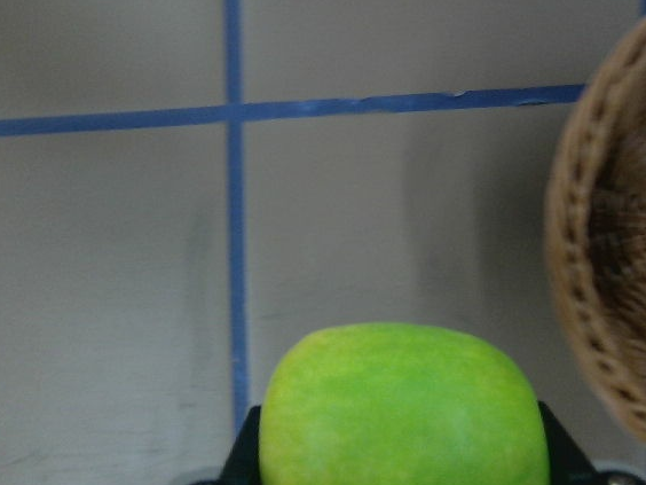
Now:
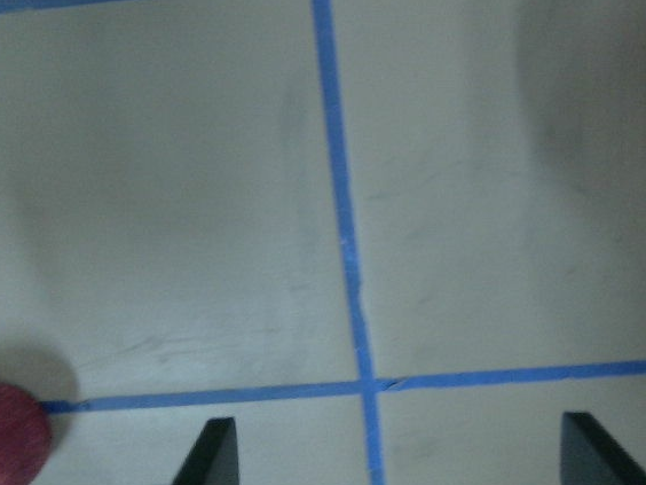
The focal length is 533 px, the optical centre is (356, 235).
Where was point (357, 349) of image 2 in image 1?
hidden
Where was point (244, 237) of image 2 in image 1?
[140, 350]
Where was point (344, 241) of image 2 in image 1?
[235, 359]
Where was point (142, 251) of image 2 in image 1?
[41, 358]
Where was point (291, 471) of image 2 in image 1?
out of view
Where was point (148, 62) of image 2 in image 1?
[75, 184]
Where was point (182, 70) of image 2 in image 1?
[103, 192]
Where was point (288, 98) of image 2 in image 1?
[193, 221]
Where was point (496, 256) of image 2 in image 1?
hidden
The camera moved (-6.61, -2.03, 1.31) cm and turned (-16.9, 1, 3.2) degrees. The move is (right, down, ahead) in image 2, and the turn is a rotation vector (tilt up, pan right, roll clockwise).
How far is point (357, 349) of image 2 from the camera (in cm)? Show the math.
Match in image 1: hidden, so can't triangulate
Depth ≈ 32.0 cm
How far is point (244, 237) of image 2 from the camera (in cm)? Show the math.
Match in image 1: (140, 350)
Lens distortion: small
Corrected for the turn = (140, 350) rotated by (16.9, -1, -3.2) degrees = (136, 203)
Disparity in x = 136 - 244 = -108 px
Pixels from centre = 136 - 356 = -220 px
Depth = (focal length × move right - pixels from centre × move ahead) / disparity = (533 × (-6.61) - (-220) × 1.31) / (-108) = (-3523.13 - (-288.2)) / (-108) = -3234.93 / (-108) = 30.0 cm
